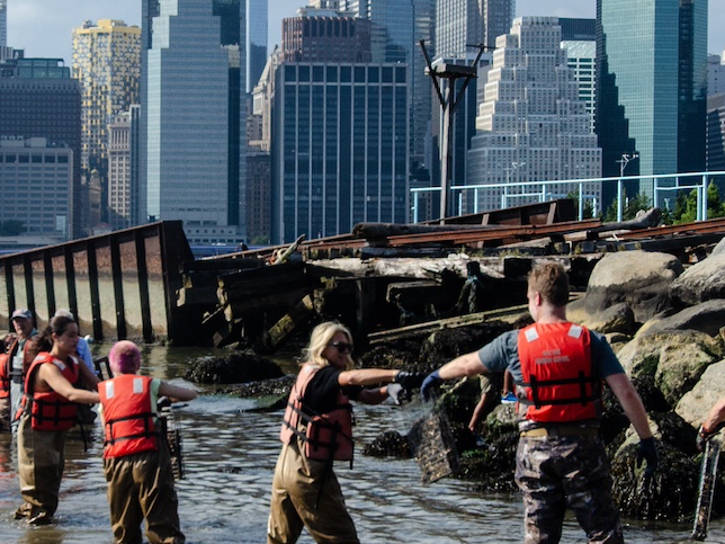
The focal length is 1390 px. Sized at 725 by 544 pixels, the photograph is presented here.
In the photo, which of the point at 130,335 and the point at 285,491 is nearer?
the point at 285,491

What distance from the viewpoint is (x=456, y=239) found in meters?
29.1

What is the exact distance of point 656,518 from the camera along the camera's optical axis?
12.0 m

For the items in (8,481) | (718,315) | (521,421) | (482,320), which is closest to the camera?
(521,421)

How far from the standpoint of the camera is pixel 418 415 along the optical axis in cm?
1882

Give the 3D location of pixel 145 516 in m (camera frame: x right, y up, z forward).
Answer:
(-1.60, -1.81, 10.23)

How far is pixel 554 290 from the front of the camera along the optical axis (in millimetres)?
7937

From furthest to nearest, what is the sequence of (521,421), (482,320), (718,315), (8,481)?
(482,320) > (718,315) > (8,481) > (521,421)

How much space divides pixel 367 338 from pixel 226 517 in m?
15.0

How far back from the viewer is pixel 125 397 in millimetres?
9702

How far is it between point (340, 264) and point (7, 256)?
13916 mm

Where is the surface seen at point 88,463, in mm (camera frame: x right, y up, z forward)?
(-3077, -2155, 15485)

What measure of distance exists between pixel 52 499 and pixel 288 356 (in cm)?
1759

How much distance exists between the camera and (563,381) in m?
7.98

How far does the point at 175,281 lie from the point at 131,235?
6.19ft

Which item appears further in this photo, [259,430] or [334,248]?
[334,248]

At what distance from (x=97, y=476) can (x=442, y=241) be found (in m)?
15.8

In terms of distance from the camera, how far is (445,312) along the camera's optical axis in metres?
27.8

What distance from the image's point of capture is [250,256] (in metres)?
33.3

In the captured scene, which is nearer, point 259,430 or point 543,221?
point 259,430

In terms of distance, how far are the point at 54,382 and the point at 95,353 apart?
78.8ft

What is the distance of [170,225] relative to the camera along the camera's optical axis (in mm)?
31688

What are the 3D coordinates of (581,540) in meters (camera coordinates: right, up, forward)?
(1.69, -2.09, 11.13)
